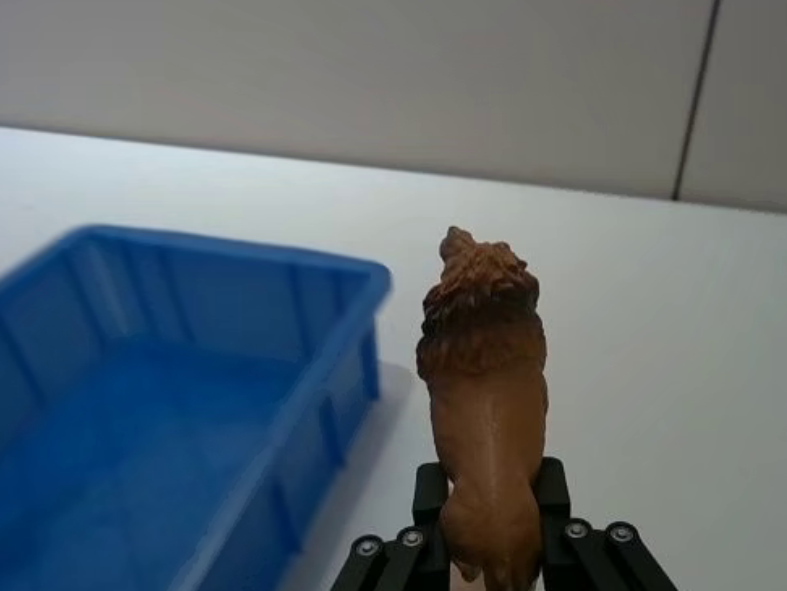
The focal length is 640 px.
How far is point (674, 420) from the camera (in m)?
0.34
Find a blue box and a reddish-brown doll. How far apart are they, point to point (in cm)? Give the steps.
Blue box: pixel (217, 246), depth ≈ 32.9 cm
Reddish-brown doll: pixel (483, 391), depth ≈ 15.9 cm
Difference across the image ≈ 14.5 cm
Depth difference = 32.9 − 15.9 = 17.0 cm
Straight-line distance = √(difference across the image² + depth difference²) = √(14.5² + 17.0²) = 22.3 cm
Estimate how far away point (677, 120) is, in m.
0.50
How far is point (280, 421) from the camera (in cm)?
23.4
